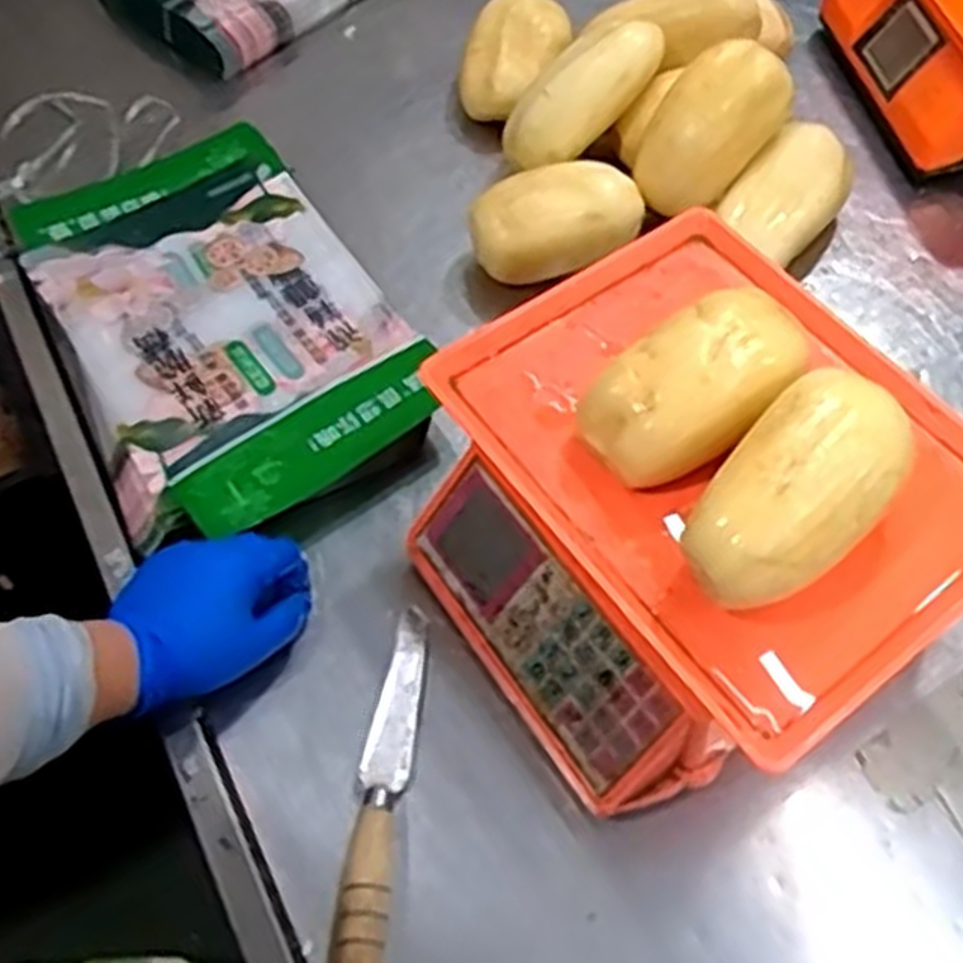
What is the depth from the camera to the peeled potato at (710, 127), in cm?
85.6
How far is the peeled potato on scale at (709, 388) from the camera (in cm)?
59.4
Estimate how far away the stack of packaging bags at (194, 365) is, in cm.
77.8
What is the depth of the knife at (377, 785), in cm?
59.9
